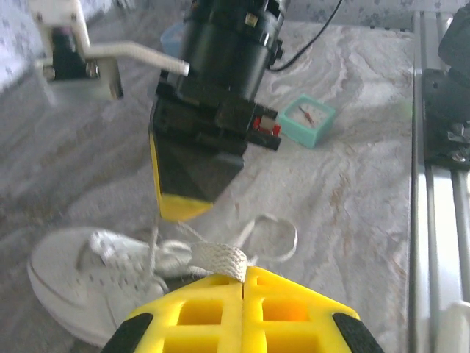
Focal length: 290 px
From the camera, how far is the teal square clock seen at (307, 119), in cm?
Approximately 40.0 cm.
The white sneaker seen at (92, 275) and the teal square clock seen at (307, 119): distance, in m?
Approximately 0.317 m.
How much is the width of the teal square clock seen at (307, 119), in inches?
Approximately 2.7 in.
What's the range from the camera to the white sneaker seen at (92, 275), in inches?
Approximately 10.0 in.
